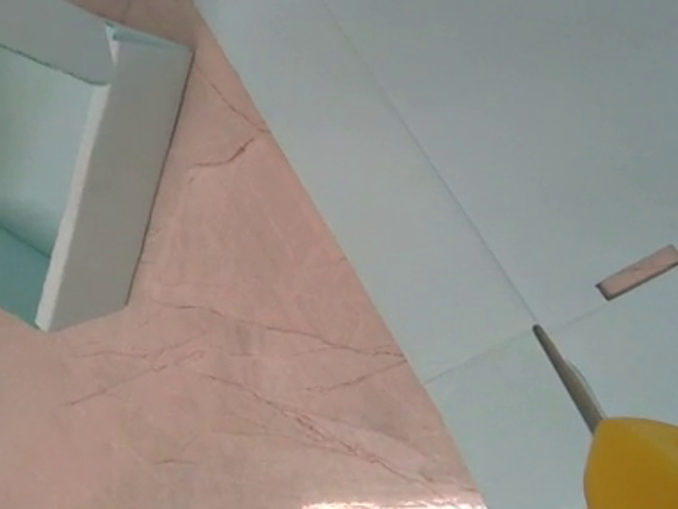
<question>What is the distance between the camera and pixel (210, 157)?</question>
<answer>23.6 cm</answer>
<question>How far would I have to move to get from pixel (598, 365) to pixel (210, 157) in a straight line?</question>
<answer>13.4 cm</answer>
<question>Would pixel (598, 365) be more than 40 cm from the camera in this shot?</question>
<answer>no</answer>
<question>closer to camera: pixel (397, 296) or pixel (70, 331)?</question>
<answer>pixel (397, 296)</answer>
